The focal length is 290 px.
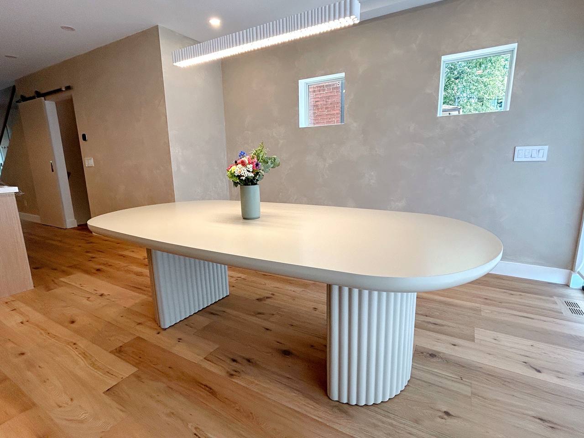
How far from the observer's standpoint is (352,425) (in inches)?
47.6

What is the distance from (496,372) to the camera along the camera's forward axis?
1496 millimetres

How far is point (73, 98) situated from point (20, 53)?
2.32 feet

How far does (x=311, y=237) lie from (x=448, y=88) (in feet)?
7.99

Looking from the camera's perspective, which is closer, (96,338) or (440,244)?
(440,244)

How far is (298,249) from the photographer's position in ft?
3.56

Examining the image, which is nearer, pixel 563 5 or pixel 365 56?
pixel 563 5

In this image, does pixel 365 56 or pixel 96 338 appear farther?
pixel 365 56

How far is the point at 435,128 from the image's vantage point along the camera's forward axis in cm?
277

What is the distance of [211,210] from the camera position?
2066 mm

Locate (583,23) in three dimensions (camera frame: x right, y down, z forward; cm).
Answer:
(219, -147, 217)

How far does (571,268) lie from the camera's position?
2467 mm

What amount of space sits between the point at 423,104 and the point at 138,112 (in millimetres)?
3253

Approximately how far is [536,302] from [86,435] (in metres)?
2.90

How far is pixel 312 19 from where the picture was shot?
74.2 inches

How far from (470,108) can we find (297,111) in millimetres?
1797

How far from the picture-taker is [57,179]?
15.5 ft

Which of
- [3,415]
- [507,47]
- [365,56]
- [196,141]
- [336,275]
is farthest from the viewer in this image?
[196,141]

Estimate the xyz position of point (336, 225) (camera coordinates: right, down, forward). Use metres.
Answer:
(0.22, 0.03, 1.47)

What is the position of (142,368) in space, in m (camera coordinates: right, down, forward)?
(-0.82, 0.83, 1.59)

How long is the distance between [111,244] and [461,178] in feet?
14.5

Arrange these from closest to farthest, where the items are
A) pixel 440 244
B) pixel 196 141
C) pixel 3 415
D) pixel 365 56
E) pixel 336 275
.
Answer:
pixel 336 275 → pixel 440 244 → pixel 3 415 → pixel 365 56 → pixel 196 141

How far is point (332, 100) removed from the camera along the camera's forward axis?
10.9ft
